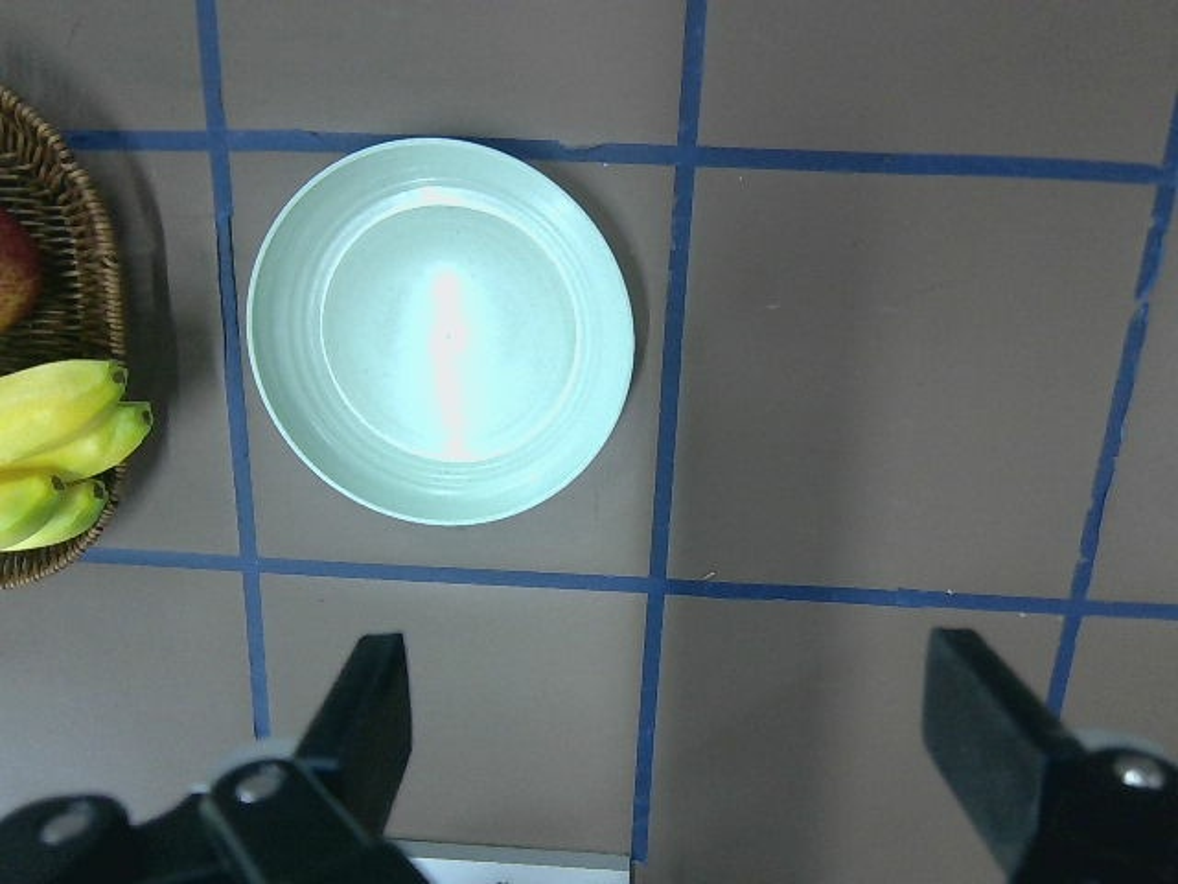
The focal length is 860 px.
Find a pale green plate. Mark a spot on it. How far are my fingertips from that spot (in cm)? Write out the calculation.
Where the fingertips would meet: pixel (665, 648), depth ~ 15.9 cm
Pale green plate: pixel (438, 323), depth ~ 45.2 cm
Forward = object depth - fingertip depth = 45.2 - 15.9 = 29.3 cm
Right of the fingertips ~ -9.8 cm
Down from the fingertips ~ -9.9 cm
Total distance = sqrt(forward**2 + right**2 + down**2) = sqrt(29.3**2 + (-9.8)**2 + (-9.9)**2) = 32.4 cm
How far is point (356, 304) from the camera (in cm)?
44.9
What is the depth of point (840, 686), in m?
0.510
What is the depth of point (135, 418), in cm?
41.8
